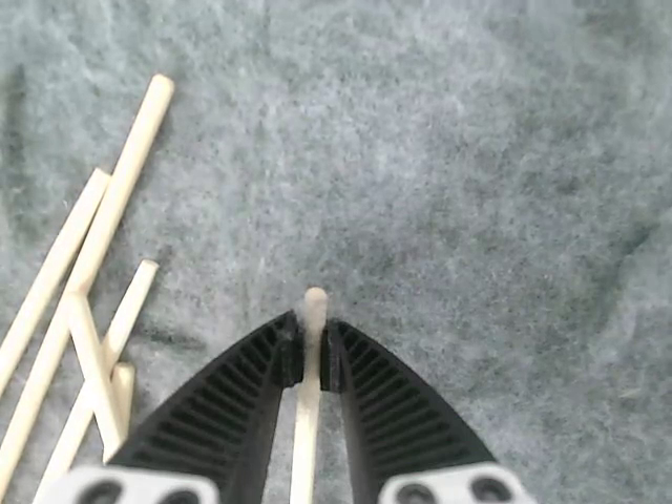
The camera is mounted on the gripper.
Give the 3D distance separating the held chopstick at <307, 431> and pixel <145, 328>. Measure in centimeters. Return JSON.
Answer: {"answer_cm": 5.4}
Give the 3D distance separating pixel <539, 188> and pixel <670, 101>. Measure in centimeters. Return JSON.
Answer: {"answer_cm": 3.7}
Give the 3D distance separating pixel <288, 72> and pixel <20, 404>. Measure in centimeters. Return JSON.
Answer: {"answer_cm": 12.5}
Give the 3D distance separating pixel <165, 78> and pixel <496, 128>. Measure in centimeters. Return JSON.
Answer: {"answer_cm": 8.7}
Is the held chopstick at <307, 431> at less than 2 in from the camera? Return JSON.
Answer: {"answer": false}
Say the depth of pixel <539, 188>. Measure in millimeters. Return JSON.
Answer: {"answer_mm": 125}
